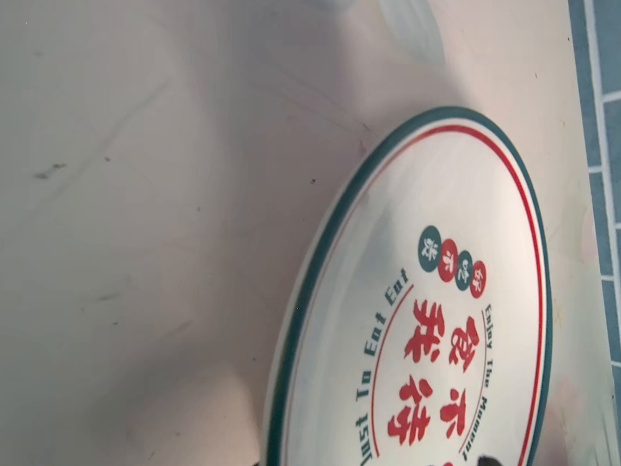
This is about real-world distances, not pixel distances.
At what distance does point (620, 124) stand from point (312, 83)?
33.1cm

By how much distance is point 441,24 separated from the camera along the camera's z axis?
0.606 ft

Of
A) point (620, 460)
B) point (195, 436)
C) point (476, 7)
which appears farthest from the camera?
point (620, 460)

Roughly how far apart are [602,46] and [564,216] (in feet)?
0.47

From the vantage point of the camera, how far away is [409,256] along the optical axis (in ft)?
0.49

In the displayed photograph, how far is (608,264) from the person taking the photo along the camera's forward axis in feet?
1.17

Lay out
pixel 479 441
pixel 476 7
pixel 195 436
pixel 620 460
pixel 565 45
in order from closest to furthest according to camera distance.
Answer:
pixel 195 436
pixel 479 441
pixel 476 7
pixel 565 45
pixel 620 460

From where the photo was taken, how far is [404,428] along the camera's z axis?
0.15 meters

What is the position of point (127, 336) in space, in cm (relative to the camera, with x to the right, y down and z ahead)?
(-4.7, 2.6, 10.5)

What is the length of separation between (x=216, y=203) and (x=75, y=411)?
6.0cm

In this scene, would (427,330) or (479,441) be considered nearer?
(427,330)

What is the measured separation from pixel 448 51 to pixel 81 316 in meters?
0.19

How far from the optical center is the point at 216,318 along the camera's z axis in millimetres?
117

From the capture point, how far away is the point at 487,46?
0.693 feet

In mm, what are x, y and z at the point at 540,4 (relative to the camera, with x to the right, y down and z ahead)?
(167, -154, 252)

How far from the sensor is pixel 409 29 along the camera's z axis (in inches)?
6.70

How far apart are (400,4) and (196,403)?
170mm

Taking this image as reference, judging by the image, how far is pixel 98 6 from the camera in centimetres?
10.5

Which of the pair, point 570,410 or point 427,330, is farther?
point 570,410

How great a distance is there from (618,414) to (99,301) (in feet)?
2.01

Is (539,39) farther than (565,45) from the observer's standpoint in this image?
No

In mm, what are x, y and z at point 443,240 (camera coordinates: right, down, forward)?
(63, 4, 164)

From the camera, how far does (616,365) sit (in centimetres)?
39.6
